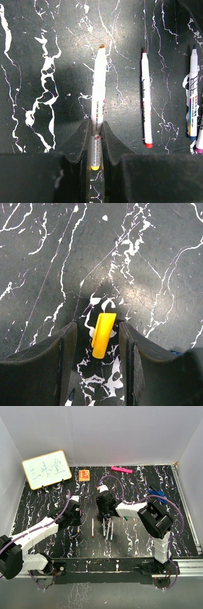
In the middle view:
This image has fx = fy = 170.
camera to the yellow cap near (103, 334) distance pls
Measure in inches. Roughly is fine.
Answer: Roughly 6 inches.
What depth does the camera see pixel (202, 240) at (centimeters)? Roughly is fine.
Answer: Roughly 15 centimeters.
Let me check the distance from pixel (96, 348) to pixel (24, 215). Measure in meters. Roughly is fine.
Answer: Roughly 0.13 meters.
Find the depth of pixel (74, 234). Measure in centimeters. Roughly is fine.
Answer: Roughly 15 centimeters.
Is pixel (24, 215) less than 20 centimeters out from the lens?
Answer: Yes.
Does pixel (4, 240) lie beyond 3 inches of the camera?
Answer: Yes.
